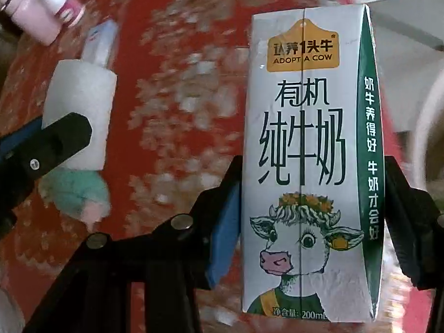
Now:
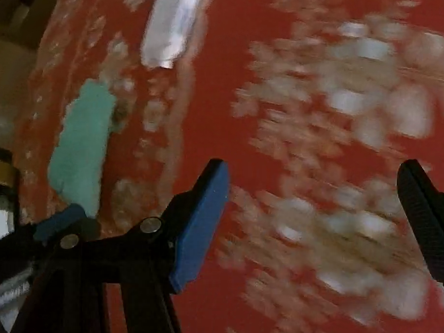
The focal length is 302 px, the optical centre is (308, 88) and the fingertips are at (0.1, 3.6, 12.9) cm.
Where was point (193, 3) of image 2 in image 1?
[104, 60]
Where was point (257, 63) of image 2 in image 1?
[141, 92]
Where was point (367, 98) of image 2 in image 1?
[200, 99]
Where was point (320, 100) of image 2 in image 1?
[175, 107]
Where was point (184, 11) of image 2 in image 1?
[97, 67]
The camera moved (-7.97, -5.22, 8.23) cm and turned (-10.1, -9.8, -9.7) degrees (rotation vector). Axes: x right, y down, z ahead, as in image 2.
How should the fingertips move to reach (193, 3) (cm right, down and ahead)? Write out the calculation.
In image 1: (104, 60)
Lens distortion: too large to triangulate
Depth by eye ≈ 25.0 cm
Right of the camera ≈ -10.4 cm
Down from the camera ≈ -7.7 cm
From the fingertips = (right, down, depth) − fingertips = (-10.4, -7.7, 25.0) − (0.1, 3.6, 12.9) = (-10.5, -11.3, 12.1) cm
Is that point where the fingertips would close? no
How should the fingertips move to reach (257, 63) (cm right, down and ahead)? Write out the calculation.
In image 1: (141, 92)
Lens distortion: too large to triangulate
Depth by eye ≈ 21.0 cm
Right of the camera = (x − centre x) × depth ÷ focal length = (257 − 308) × 21.0 ÷ 302 = -3.5 cm
Down from the camera = (y − centre y) × depth ÷ focal length = (63 − 88) × 21.0 ÷ 302 = -1.7 cm
From the fingertips = (right, down, depth) − fingertips = (-3.5, -1.7, 21.0) − (0.1, 3.6, 12.9) = (-3.6, -5.3, 8.1) cm
Is that point where the fingertips would close? no
